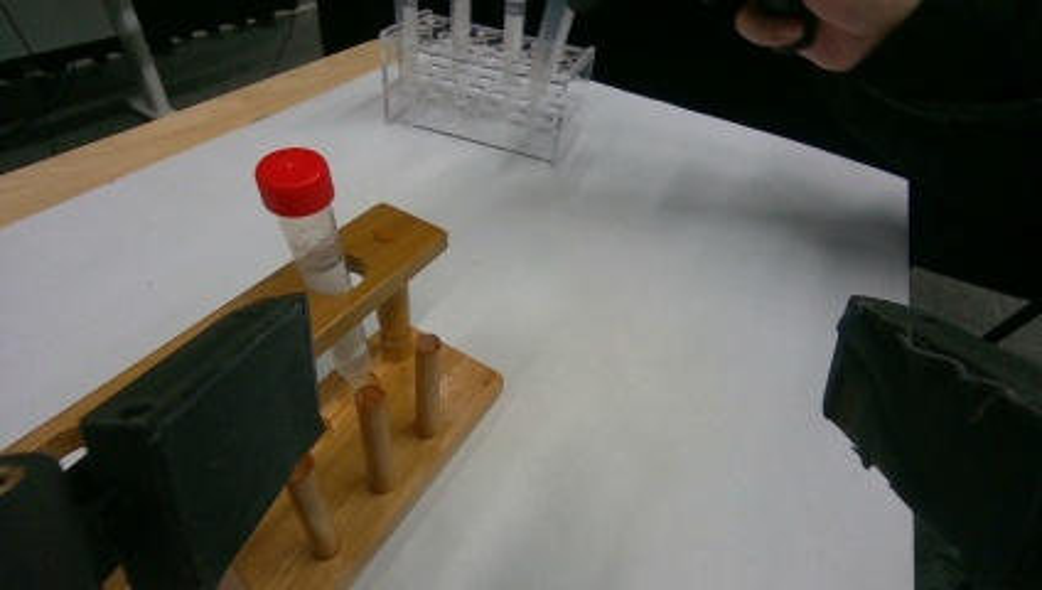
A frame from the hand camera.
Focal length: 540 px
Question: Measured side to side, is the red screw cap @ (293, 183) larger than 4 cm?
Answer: No

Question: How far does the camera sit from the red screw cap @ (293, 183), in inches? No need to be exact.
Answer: 6 in, roughly.

